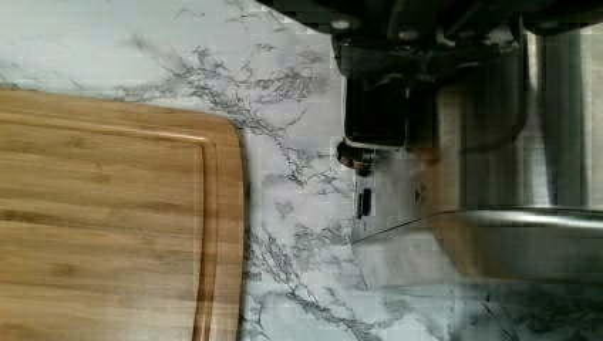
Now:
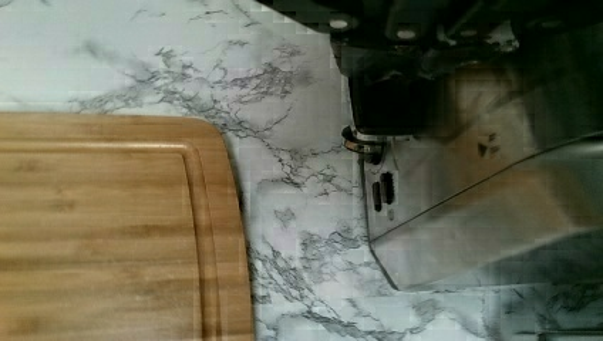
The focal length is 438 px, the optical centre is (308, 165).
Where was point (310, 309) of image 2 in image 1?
[294, 291]
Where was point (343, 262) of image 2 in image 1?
[329, 255]
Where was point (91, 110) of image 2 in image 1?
[133, 97]
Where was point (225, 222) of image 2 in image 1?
[230, 208]
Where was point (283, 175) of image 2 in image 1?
[289, 172]
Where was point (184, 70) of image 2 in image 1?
[215, 68]
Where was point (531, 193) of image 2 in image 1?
[443, 239]
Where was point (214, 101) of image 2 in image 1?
[237, 99]
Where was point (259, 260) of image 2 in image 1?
[256, 243]
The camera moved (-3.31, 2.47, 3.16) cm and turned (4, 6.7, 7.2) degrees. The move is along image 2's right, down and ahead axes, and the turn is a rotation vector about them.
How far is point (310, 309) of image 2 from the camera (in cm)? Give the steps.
Match in image 1: (294, 291)
Lens distortion: small
Without the rotation = (294, 291) rotated by (-4, -6.7, -7.2) degrees = (260, 330)
Disparity in x = 260 − 310 = -50 px
Pixels from centre = 260 − 308 = -48 px
Depth = (focal length × move right − pixels from centre × move ahead) ÷ disparity = (438 × (-3.31) − (-48) × 3.16) ÷ (-50) = (-1449.78 − (-151.68)) ÷ (-50) = -1298.1 ÷ (-50) = 26.0 cm
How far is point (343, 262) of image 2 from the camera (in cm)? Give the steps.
Match in image 1: (329, 255)
Lens distortion: small
Without the rotation = (329, 255) rotated by (-4, -6.7, -7.2) degrees = (291, 287)
Disparity in x = 291 − 343 = -52 px
Pixels from centre = 291 − 308 = -17 px
Depth = (focal length × move right − pixels from centre × move ahead) ÷ disparity = (438 × (-3.31) − (-17) × 3.16) ÷ (-52) = (-1449.78 − (-53.72)) ÷ (-52) = -1396.06 ÷ (-52) = 26.8 cm
